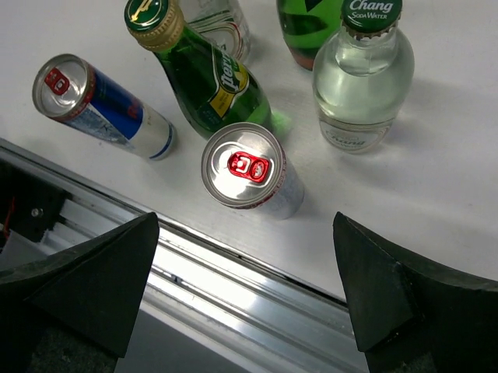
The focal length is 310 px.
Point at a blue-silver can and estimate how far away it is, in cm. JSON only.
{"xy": [101, 105], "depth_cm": 23.7}
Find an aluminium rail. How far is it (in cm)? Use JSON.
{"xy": [233, 287], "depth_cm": 30.1}
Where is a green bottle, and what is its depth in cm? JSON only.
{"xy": [206, 74], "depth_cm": 19.5}
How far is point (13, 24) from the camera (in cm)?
45.4
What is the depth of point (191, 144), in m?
0.34
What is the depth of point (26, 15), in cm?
45.0
